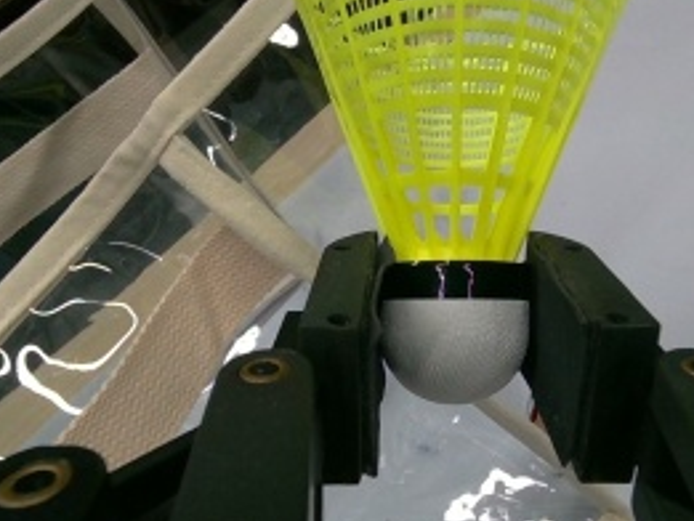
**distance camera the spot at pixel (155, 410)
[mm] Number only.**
160

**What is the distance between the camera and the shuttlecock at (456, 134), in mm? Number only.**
77

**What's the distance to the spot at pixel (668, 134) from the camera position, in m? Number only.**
0.317

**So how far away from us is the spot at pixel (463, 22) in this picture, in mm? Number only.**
74

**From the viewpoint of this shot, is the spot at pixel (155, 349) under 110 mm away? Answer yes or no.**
No.

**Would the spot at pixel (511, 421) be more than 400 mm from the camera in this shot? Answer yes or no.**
No.

